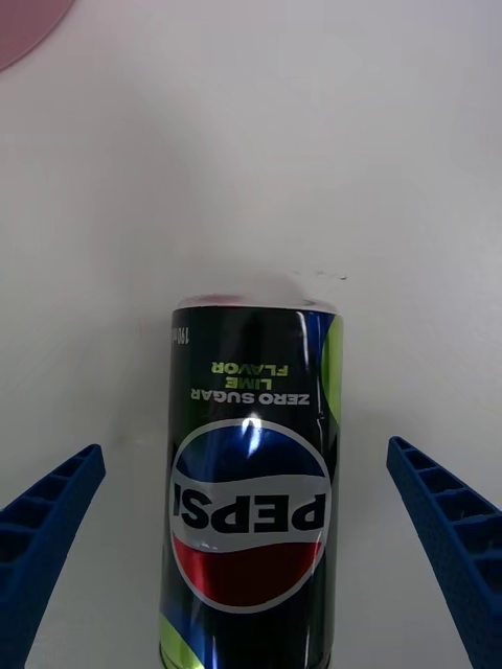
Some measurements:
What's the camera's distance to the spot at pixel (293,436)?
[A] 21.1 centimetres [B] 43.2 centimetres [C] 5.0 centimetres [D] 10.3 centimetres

D

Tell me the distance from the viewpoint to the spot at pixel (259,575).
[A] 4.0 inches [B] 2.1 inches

A

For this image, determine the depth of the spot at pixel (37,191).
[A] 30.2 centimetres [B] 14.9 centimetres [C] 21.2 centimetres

B

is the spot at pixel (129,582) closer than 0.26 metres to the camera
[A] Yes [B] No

A

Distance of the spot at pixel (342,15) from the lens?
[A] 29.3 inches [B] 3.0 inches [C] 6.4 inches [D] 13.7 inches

C

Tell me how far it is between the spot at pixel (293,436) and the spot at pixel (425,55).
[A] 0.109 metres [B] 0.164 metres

B

